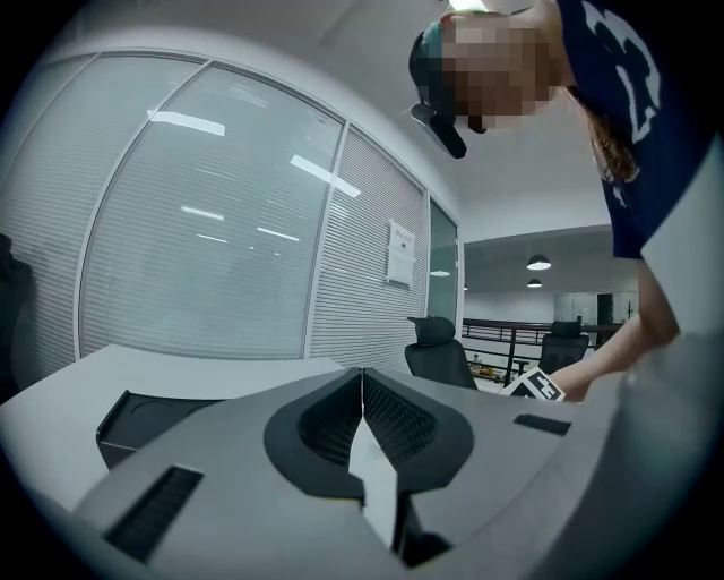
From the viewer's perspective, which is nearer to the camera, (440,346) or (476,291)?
(440,346)

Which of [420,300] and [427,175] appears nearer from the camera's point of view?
[420,300]

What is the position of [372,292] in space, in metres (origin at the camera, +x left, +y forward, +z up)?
(-0.070, 1.129, -0.027)

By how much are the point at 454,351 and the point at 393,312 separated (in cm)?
53.2

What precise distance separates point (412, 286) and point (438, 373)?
831 mm

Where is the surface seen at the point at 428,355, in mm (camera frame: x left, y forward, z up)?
(-310, 746, -313)

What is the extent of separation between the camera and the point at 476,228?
7.276 feet

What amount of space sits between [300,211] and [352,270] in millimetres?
443

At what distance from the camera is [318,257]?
0.868 m

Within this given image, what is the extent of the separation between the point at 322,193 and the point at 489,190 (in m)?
2.752

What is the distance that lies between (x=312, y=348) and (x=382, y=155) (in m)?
1.554

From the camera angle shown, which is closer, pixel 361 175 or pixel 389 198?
pixel 361 175

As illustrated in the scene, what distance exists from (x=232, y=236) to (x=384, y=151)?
4.402ft

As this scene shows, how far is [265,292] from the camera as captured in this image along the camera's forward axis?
711mm

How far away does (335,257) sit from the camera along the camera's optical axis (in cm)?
94.6

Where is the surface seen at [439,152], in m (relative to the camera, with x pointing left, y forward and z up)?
(-1.161, 2.036, 2.054)

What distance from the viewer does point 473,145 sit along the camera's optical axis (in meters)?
1.880

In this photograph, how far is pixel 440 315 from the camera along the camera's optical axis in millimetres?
1851

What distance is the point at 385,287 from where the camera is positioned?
3.957 ft

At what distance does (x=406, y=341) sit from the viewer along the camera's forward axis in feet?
4.524

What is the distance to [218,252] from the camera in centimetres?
57.5

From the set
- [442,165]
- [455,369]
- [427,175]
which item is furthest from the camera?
[442,165]

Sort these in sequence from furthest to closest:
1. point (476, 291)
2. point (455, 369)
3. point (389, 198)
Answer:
point (476, 291) → point (389, 198) → point (455, 369)
